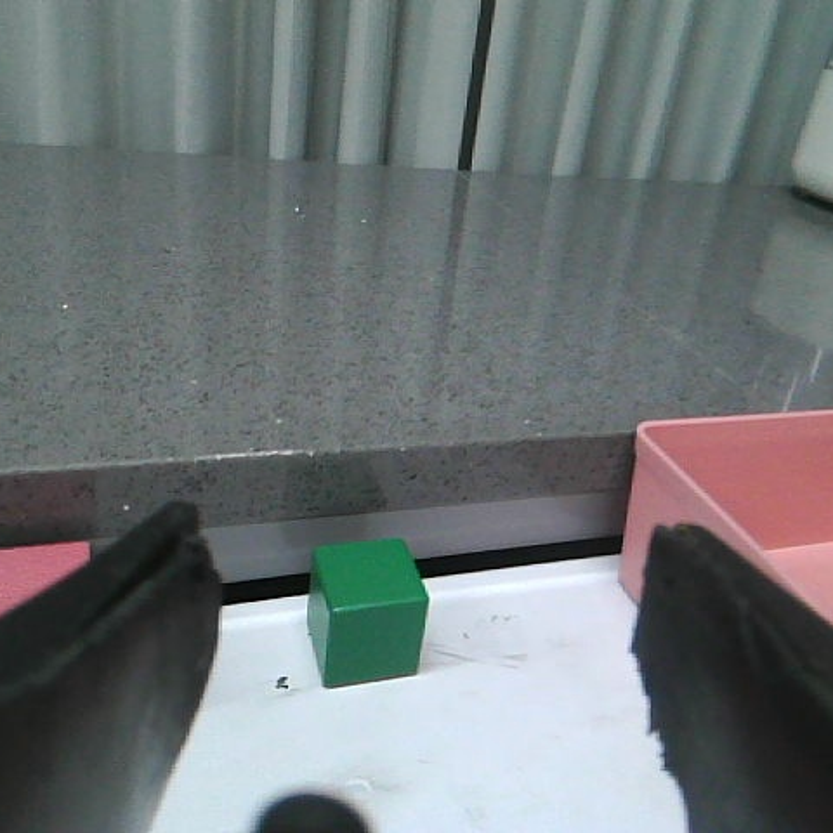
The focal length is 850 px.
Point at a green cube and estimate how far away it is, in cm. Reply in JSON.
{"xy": [368, 599], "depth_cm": 40.1}
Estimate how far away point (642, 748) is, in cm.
40.7
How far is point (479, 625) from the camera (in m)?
0.466
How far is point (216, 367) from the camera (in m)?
0.493
